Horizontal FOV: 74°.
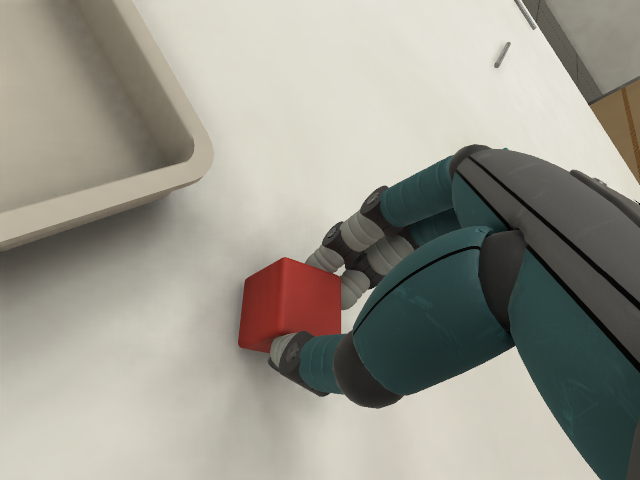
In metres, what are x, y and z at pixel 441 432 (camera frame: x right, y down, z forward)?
(0.061, 0.096, 0.211)

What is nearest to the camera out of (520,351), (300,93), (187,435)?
(520,351)

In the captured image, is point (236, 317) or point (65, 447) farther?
point (236, 317)

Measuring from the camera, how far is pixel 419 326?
79 millimetres

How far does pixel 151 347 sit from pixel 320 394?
5.7 cm

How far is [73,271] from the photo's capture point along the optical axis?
0.425ft

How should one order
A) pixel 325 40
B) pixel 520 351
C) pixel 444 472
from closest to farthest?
pixel 520 351 < pixel 444 472 < pixel 325 40

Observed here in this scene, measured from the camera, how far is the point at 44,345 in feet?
0.388

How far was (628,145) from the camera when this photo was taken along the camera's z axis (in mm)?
2001

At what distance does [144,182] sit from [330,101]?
15.1cm

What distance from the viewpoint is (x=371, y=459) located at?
0.177m

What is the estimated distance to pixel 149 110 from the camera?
14.9 centimetres

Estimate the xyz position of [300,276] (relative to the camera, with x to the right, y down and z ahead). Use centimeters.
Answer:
(-0.7, 1.3, 15.0)

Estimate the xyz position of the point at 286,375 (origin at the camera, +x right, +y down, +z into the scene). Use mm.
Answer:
(-9, 38, 118)

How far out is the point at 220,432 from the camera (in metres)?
0.141

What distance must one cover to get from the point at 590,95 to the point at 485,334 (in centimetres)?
635.9

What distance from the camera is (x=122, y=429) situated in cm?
12.3

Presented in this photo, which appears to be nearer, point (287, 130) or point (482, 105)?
point (287, 130)

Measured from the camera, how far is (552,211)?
0.073 m

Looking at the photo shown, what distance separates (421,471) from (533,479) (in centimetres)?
10.2

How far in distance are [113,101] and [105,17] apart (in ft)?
0.090

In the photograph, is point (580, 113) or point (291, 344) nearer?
point (291, 344)

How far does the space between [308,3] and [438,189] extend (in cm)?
20.4
